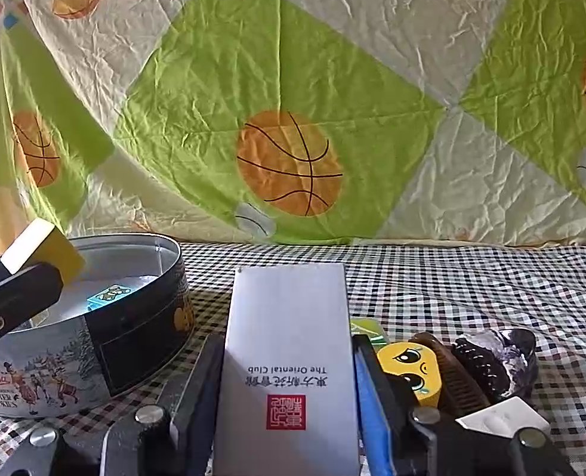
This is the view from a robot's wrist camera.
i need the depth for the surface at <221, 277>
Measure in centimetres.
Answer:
I'd estimate 45.6 centimetres.
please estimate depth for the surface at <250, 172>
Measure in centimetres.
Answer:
Close to 53.9 centimetres.
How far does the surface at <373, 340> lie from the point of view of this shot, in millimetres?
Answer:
245 millimetres, roughly.
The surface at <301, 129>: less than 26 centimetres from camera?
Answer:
no
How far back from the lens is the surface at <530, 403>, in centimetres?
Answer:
About 18.7 centimetres.
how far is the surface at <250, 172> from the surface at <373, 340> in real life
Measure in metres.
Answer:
0.359 metres or so.
